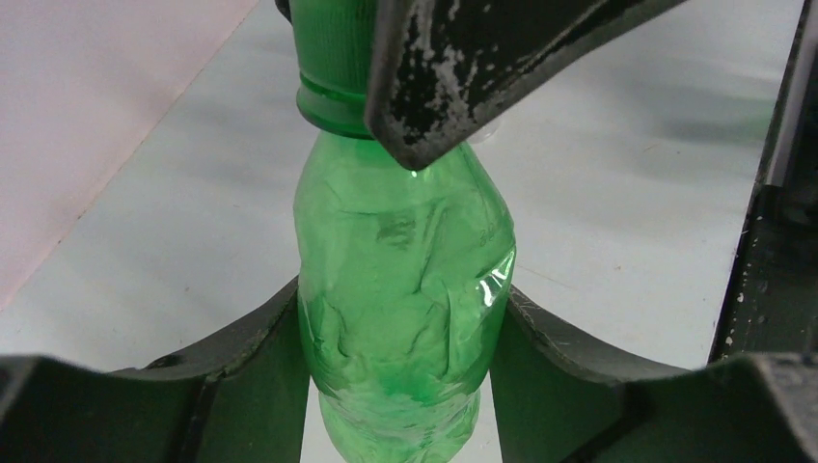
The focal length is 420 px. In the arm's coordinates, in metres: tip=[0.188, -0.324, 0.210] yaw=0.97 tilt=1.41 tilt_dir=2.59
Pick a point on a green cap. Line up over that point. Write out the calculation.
Green cap: pixel (333, 23)
Spot straight below the gripper: (481, 380)
Error right in the picture ≈ 0.019 m, ignoring height (the point only appears left of the landing spot because of the viewpoint)
Error up in the picture ≈ -0.003 m
Picture right, in the arm's axes = (cos(yaw), sin(yaw)) = (cos(0.97), sin(0.97)) = (0.565, 0.825)
Picture up, in the arm's axes = (-sin(yaw), cos(yaw)) = (-0.825, 0.565)
Move = error right * picture right + error up * picture up = 0.019 * (0.565, 0.825) + (-0.003) * (-0.825, 0.565) = (0.013, 0.014) m
Goal = tip + move = (0.188, -0.324) + (0.013, 0.014) = (0.201, -0.310) m
Length of the move = sqrt(0.013^2 + 0.014^2) = 0.019 m
Lined up to begin with (within 0.02 m)? 0.019 < 0.02, so yes
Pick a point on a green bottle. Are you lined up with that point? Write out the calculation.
Green bottle: pixel (404, 231)
Spot straight below the gripper: (481, 380)
Error right in the picture ≈ 0.021 m, ignoring height (the point only appears left of the landing spot because of the viewpoint)
Error up in the picture ≈ -0.021 m, ignoring height (the point only appears above the landing spot because of the viewpoint)
Picture right, in the arm's axes = (cos(yaw), sin(yaw)) = (cos(0.97), sin(0.97)) = (0.565, 0.825)
Picture up, in the arm's axes = (-sin(yaw), cos(yaw)) = (-0.825, 0.565)
Move = error right * picture right + error up * picture up = 0.021 * (0.565, 0.825) + (-0.021) * (-0.825, 0.565) = (0.029, 0.005) m
Goal = tip + move = (0.188, -0.324) + (0.029, 0.005) = (0.217, -0.319) m
Length of the move = sqrt(0.029^2 + 0.005^2) = 0.029 m
Lined up (within 0.02 m)? 0.029 >= 0.02, so no
